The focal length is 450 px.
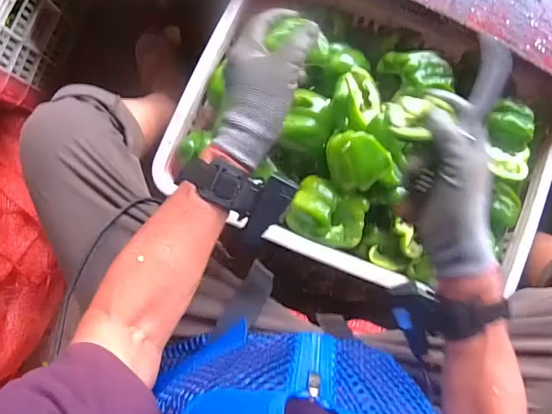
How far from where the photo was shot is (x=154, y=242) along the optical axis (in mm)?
366

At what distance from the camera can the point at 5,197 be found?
80.7cm

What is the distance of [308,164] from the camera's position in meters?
0.620

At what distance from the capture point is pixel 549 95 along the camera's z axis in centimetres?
53.3

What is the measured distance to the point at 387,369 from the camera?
311 mm

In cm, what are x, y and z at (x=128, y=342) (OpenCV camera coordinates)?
(-12.1, 10.8, 33.7)

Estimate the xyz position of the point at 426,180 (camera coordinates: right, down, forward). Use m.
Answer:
(0.129, -0.023, 0.369)

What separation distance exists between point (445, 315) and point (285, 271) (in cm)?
49.0

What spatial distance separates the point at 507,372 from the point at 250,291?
268 millimetres

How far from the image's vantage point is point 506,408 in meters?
0.319

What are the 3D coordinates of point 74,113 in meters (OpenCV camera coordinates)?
(-0.234, -0.109, 0.474)

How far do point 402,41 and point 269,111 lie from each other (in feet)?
1.031

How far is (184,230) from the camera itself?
1.227ft

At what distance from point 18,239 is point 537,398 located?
3.014ft

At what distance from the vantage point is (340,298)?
833mm

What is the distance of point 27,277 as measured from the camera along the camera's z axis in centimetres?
80.2
